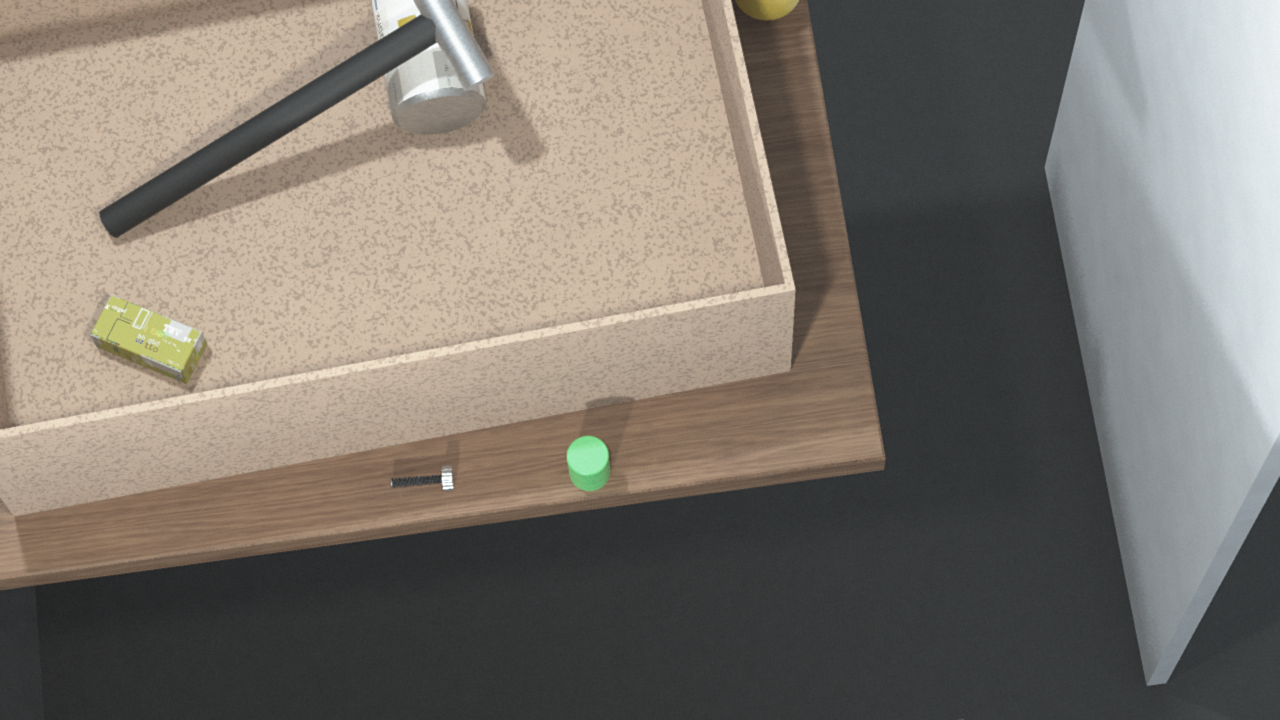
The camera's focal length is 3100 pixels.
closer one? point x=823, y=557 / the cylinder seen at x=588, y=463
The cylinder seen at x=588, y=463
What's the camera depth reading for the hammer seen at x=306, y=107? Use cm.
236 cm
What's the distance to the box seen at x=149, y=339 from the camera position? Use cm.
236 cm
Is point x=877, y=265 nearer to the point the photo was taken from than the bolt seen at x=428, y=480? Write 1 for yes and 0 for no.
0
